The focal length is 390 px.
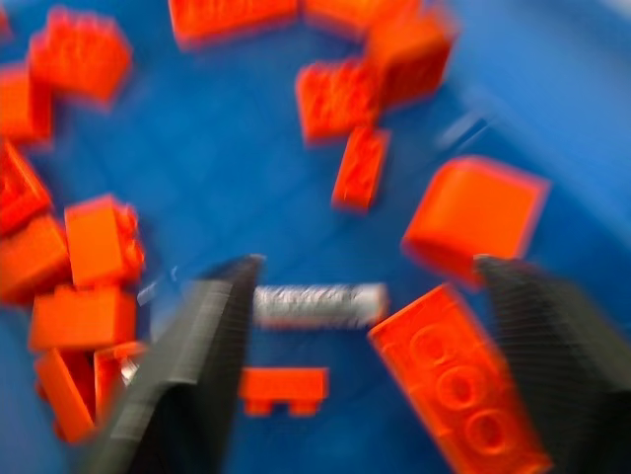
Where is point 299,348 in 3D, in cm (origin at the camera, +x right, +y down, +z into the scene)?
(-0.4, 3.9, 13.7)

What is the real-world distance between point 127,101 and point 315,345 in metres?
0.148

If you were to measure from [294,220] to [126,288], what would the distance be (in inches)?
2.84

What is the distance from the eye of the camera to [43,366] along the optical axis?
0.447 feet

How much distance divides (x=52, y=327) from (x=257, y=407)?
0.081 m

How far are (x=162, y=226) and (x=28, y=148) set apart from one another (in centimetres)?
8.1

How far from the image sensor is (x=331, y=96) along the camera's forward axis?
0.167m

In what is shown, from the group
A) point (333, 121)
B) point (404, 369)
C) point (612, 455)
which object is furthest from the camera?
point (333, 121)

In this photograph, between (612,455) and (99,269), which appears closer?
(612,455)

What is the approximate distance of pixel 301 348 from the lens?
0.137m

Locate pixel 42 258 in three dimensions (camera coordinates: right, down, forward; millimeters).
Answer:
(-103, 8, 149)

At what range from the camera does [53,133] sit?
18.4 cm

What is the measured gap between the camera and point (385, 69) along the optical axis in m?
0.152

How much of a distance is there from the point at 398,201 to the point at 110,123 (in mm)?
140

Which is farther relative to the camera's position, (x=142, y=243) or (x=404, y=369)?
(x=142, y=243)

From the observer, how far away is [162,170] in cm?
17.5

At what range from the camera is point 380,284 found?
0.145 metres

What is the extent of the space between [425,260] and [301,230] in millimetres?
49

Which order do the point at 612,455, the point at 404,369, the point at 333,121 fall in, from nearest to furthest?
1. the point at 612,455
2. the point at 404,369
3. the point at 333,121

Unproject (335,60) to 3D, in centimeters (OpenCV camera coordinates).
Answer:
(1.2, -8.2, 18.1)

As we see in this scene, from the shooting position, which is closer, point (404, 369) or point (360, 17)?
point (404, 369)

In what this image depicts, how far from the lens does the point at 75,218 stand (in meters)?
0.153

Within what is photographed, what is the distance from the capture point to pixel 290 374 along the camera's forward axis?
0.422ft
